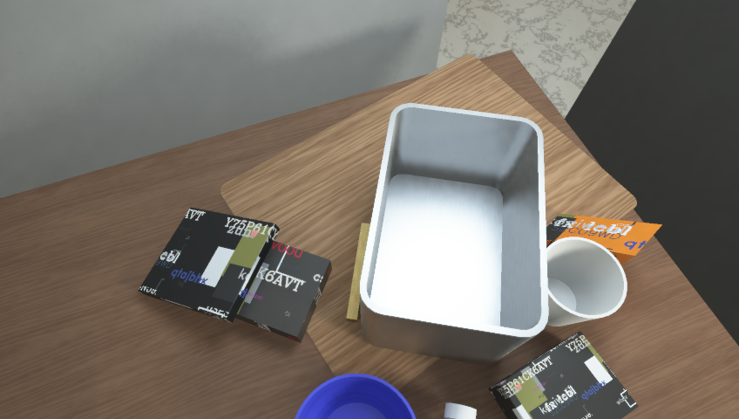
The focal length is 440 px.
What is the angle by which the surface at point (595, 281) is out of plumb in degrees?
9°
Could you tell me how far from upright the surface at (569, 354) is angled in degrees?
90°
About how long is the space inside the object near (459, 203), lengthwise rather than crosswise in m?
0.221 m
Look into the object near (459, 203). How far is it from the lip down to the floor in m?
0.131 m
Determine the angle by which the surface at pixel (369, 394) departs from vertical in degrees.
34°
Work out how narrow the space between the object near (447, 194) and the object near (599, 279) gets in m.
0.012 m
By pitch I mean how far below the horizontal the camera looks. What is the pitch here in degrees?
62°
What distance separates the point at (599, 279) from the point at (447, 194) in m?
0.201 m
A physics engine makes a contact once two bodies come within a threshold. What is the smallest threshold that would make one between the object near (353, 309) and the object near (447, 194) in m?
0.005 m
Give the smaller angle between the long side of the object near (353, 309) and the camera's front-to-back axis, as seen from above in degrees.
7°
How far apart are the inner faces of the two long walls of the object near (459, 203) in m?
0.148 m
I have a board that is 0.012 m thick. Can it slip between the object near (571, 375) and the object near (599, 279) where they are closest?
no
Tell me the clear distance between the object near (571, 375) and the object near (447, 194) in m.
0.018 m
